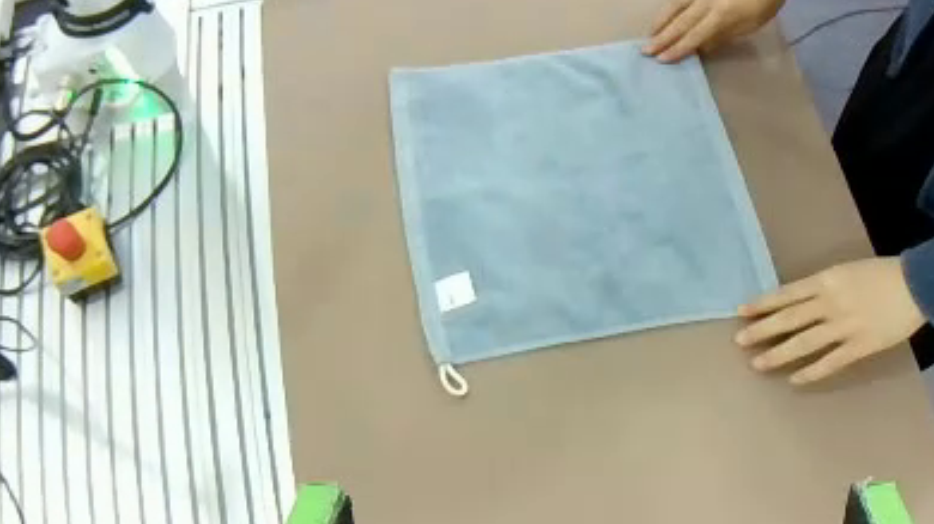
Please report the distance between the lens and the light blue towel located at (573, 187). 86.2 cm
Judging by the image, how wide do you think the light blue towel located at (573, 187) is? 34.9 cm
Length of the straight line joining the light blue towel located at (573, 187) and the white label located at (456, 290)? 16.1 cm
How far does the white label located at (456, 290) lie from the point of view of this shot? 80.3 cm
